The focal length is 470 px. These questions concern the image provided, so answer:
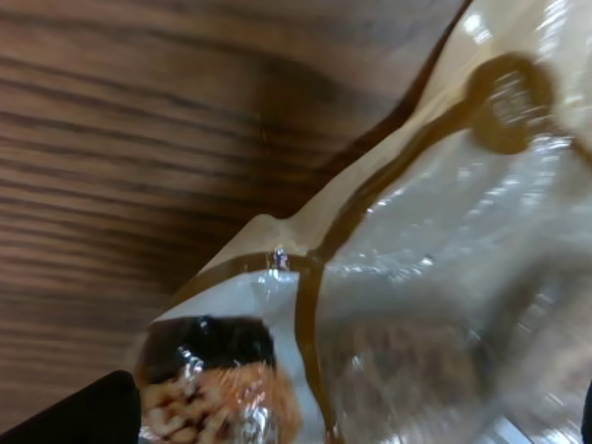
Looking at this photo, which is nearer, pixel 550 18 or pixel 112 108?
pixel 550 18

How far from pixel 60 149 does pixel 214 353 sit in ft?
0.204

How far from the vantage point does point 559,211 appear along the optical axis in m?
0.103

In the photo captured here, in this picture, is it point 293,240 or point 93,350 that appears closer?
point 293,240

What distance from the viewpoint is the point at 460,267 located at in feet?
0.360

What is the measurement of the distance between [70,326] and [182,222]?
0.142ft

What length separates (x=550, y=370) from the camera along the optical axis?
0.350ft

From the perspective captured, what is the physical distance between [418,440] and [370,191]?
0.060 metres

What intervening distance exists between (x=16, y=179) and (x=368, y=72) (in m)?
0.090

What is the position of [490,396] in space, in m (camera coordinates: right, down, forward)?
(0.047, 0.042, 0.108)

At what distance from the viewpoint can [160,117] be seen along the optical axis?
118mm

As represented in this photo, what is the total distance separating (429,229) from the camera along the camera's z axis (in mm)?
105

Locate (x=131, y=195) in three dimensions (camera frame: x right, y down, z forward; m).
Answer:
(-0.040, -0.006, 0.123)

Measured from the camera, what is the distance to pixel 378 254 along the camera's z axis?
4.19 inches

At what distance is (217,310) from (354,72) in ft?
0.208

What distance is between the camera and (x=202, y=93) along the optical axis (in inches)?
4.57

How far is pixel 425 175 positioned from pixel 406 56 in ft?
0.103

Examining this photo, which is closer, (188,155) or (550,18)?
(550,18)

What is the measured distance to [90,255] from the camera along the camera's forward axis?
128 millimetres

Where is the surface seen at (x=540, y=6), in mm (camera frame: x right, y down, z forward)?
(54, -47, 98)

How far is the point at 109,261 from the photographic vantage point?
0.421ft
